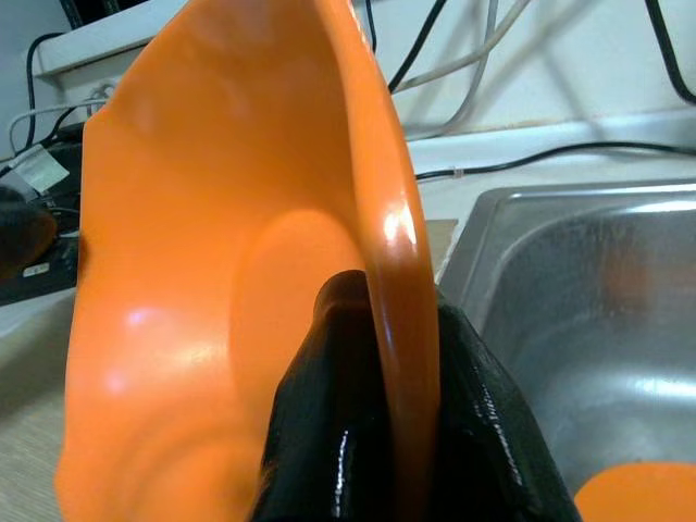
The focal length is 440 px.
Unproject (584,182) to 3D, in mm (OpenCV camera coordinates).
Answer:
(206, -62, 374)

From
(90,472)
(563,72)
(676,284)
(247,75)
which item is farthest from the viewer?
(563,72)

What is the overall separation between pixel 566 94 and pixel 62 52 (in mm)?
631

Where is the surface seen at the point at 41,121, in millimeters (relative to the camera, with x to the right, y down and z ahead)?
(-426, -187, 616)

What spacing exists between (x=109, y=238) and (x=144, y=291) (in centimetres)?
2.8

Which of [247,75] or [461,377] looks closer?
[461,377]

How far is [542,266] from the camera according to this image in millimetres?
326

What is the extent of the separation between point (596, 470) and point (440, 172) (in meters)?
0.291

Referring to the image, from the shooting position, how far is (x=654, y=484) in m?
0.285

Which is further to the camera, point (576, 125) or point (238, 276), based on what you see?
point (576, 125)

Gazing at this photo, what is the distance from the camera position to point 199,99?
0.503 ft

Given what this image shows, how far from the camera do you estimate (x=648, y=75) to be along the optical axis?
37.2 centimetres

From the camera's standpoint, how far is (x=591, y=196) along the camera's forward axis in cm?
34.7

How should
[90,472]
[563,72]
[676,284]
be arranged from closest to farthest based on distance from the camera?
[90,472] → [676,284] → [563,72]

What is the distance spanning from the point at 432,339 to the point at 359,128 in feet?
0.101

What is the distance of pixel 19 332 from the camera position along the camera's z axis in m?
0.358

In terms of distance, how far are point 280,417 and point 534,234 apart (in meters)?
0.307

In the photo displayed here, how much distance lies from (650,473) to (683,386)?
0.098 metres

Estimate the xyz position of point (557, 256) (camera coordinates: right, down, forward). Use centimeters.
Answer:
(16.1, 0.1, 33.0)

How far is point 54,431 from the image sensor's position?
9.18 inches

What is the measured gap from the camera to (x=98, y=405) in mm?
191

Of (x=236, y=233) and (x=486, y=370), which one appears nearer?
(x=486, y=370)

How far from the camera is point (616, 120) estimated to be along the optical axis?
39.8 centimetres
